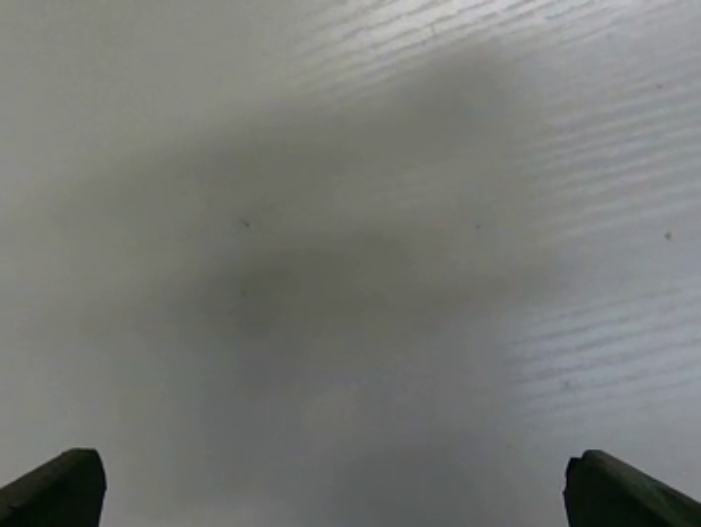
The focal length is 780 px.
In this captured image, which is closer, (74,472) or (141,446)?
(74,472)

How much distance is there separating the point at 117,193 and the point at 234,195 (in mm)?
34

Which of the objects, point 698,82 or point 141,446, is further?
point 141,446

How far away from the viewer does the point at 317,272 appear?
22.3 centimetres

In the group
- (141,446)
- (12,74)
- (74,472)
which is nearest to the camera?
(74,472)

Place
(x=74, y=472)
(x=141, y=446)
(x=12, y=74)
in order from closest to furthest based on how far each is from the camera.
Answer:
1. (x=74, y=472)
2. (x=12, y=74)
3. (x=141, y=446)

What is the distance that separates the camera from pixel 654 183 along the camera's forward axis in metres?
0.206

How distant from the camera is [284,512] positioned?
0.243 m

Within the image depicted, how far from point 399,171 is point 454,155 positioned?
15 mm

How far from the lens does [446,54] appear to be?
0.205m

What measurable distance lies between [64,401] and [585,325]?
0.161 meters

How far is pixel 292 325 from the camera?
0.748ft

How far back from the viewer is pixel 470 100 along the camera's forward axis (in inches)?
8.15

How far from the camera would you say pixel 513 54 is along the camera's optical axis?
20.3 cm

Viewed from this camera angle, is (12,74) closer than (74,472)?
No

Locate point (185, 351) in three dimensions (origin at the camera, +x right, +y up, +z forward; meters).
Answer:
(-0.050, -0.027, 0.234)

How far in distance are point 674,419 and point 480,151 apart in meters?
0.095

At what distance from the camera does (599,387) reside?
22.0 cm

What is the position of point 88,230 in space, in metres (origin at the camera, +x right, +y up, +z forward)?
(-0.077, 0.009, 0.229)

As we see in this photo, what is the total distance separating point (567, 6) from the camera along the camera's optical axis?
199mm

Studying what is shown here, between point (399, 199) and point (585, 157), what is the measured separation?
50 millimetres

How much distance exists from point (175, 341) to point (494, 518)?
11.2cm

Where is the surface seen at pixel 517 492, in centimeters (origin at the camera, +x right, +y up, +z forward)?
(5.1, -6.9, 23.1)
